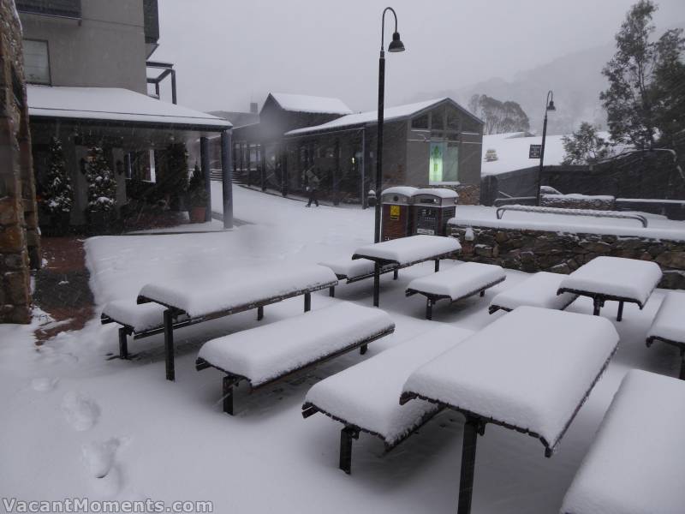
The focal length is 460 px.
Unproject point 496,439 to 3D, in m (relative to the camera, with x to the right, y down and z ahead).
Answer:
(1.15, 1.36, 3.46)

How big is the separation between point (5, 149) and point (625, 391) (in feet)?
21.2

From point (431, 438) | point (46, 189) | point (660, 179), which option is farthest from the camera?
point (660, 179)

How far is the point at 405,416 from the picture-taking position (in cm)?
288

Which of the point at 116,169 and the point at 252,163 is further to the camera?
the point at 252,163

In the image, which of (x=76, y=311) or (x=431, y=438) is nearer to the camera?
(x=431, y=438)

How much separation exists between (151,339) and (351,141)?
65.4ft

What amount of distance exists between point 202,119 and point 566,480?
11969 millimetres

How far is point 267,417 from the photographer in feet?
12.1

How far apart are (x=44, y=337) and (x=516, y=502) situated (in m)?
5.02

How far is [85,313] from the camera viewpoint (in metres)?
6.05

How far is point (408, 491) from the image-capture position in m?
2.89

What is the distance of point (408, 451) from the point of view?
10.9ft

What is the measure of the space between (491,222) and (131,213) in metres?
11.0

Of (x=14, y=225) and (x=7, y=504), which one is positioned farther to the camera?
(x=14, y=225)

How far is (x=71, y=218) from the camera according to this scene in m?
13.8

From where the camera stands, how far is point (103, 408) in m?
3.72

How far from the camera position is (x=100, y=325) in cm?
558

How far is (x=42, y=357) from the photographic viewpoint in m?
4.63

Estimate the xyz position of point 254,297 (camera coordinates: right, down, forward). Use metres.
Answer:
(-0.85, 0.39, 4.49)

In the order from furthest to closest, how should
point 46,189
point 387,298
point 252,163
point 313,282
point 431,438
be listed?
point 252,163 → point 46,189 → point 387,298 → point 313,282 → point 431,438

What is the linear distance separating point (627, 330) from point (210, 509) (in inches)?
212

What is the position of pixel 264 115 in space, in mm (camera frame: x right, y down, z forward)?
(-5176, -9363, 30562)
